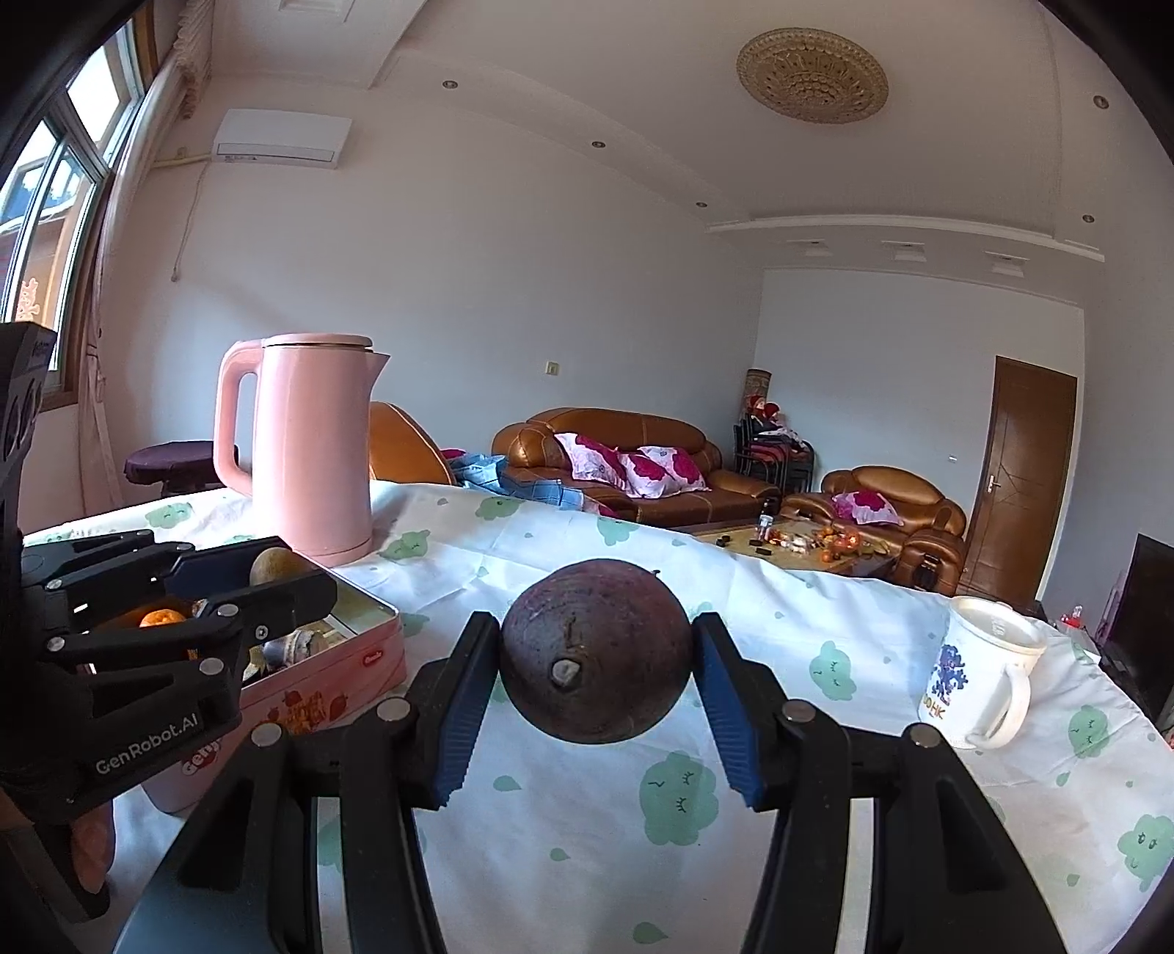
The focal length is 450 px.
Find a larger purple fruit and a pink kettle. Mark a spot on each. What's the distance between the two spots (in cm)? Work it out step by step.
Larger purple fruit: at (596, 643), depth: about 9.6 cm
Pink kettle: at (307, 485), depth: about 37.0 cm
Gap across the image: about 27.8 cm
Depth gap = 37.0 - 9.6 = 27.4 cm
Straight-line distance = sqrt(gap across the image^2 + depth gap^2) = sqrt(27.8^2 + 27.4^2) = 39.0 cm
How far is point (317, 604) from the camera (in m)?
0.136
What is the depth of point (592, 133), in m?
2.331
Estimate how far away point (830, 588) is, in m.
0.385
